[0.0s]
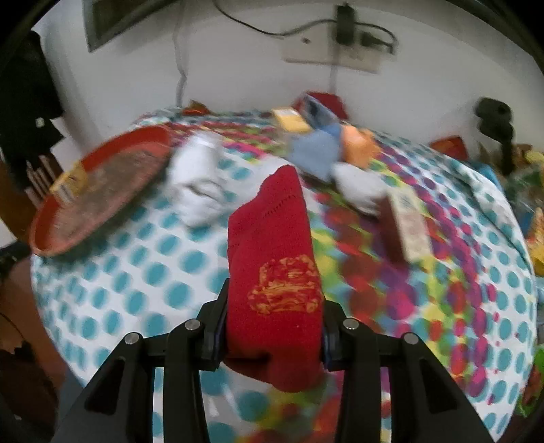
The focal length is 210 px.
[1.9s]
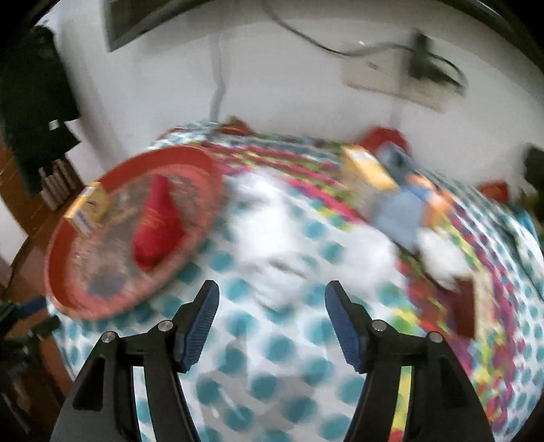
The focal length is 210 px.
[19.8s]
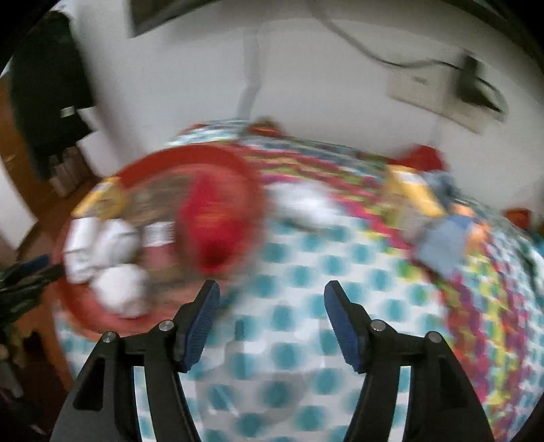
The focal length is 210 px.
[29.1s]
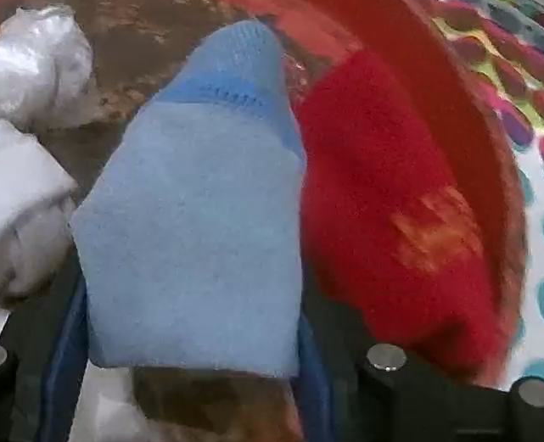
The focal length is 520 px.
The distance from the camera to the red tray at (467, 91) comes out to 208 mm.
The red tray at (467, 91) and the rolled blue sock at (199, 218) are 160 mm apart.
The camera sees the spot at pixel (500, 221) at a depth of 181 mm.
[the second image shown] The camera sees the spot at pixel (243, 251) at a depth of 168 mm.
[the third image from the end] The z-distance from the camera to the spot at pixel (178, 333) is 69 mm.
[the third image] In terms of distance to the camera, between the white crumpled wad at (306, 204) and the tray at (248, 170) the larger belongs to the tray.
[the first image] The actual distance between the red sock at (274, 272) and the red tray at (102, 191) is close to 355 mm.
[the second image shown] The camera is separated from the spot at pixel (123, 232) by 249 mm.
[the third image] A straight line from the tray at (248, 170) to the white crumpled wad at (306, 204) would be 98 mm long.
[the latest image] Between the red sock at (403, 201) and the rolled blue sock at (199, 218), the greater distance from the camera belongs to the red sock.
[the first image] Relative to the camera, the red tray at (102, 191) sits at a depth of 270 mm.
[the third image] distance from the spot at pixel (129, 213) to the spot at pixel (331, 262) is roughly 295 mm
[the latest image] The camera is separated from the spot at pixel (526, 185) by 236 mm.
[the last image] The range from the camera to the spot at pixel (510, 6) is 315 mm.
